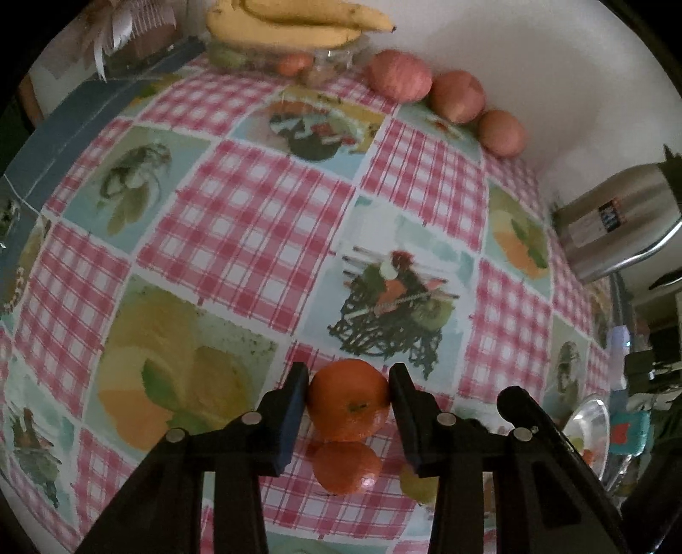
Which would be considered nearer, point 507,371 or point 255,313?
point 255,313

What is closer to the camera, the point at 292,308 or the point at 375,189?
the point at 292,308

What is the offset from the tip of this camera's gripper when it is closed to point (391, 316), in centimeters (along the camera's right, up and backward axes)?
(3.1, 2.3, -4.6)

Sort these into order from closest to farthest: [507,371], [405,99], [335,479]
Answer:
1. [335,479]
2. [507,371]
3. [405,99]

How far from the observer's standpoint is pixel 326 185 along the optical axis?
18.8 centimetres

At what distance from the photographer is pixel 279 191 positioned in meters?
0.176

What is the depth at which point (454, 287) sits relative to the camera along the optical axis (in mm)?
197

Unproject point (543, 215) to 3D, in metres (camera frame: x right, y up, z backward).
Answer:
(0.278, 0.119, -0.278)

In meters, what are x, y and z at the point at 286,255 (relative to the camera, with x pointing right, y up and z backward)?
(-0.039, 0.029, -0.167)

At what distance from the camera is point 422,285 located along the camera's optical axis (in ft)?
0.620

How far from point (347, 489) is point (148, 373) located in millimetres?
135

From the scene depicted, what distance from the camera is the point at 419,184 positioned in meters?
0.213

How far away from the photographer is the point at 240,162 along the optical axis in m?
0.173

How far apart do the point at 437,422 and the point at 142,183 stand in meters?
0.245

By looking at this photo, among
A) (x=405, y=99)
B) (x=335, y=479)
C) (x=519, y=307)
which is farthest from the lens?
(x=405, y=99)

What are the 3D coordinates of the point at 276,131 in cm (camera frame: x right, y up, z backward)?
(-6.0, 14.6, -18.9)

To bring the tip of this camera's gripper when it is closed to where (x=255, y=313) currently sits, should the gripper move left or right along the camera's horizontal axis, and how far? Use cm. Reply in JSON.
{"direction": "left", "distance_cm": 5.5}

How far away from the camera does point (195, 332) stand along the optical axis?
14.0cm

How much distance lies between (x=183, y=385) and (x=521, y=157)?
50.9 cm

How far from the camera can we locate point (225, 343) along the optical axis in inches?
5.66

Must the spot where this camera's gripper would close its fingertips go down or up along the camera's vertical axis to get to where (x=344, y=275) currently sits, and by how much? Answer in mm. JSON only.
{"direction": "up", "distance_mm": 51}

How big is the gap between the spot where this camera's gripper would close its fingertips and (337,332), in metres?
0.037

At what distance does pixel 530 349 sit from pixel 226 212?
0.952 feet

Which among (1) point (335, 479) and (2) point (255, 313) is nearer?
(1) point (335, 479)

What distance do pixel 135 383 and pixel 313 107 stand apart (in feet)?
0.912

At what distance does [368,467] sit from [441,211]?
0.206 meters

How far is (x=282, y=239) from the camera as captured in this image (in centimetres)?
16.9
